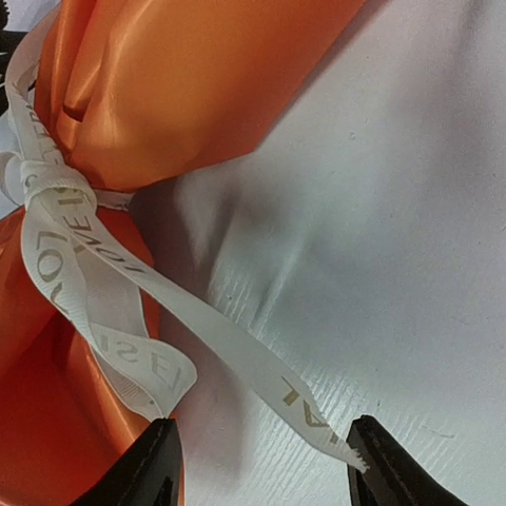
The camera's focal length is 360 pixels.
EE-frame delta to the ribbon at 80,248 (cm): 5.8 to the left, 4.4 up, 3.1 forward
